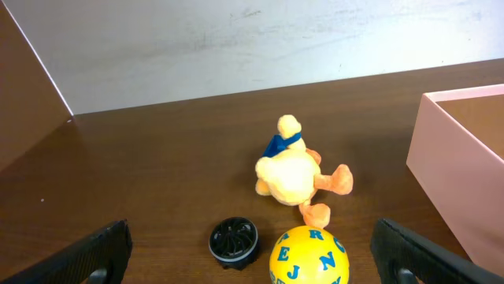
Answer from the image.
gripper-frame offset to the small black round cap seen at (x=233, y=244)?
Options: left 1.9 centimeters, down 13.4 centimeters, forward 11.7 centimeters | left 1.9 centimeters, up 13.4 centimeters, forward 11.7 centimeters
left 1.9 centimeters, down 13.4 centimeters, forward 11.7 centimeters
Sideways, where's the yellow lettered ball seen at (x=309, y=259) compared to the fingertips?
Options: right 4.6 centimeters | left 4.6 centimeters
right 4.6 centimeters
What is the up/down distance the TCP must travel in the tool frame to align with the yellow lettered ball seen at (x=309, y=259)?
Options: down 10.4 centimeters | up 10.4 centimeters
down 10.4 centimeters
